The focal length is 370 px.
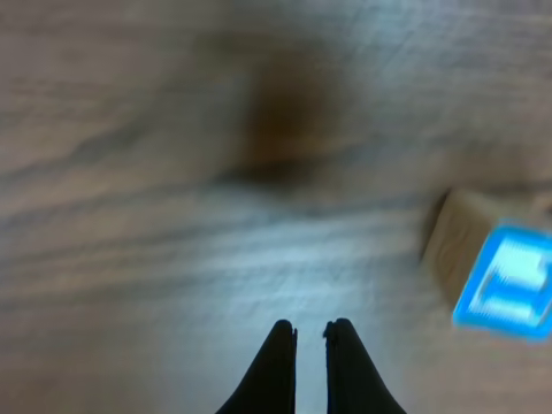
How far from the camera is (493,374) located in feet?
0.466

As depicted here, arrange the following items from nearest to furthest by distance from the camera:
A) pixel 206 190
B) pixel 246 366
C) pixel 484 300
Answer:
1. pixel 484 300
2. pixel 206 190
3. pixel 246 366

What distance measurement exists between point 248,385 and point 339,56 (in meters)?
0.087

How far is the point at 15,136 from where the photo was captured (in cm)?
12.0

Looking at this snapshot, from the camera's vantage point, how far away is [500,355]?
13.8cm

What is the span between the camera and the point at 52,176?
124 millimetres

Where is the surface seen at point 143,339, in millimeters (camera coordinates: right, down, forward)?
(-50, 50, 146)

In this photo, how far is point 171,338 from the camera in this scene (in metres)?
0.145

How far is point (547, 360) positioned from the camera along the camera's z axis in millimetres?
138

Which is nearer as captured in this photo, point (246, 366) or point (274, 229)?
point (274, 229)

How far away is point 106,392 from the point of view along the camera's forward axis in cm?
15.7

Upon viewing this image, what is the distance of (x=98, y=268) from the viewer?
135 mm

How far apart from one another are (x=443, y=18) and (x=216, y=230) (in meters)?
0.093

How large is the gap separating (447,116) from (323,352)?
0.315 feet

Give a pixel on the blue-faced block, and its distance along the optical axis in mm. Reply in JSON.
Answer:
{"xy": [522, 282], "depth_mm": 93}

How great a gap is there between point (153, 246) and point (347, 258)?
2.62 inches

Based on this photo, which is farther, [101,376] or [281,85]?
[101,376]

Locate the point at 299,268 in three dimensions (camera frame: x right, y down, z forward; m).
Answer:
(0.008, 0.021, 0.130)
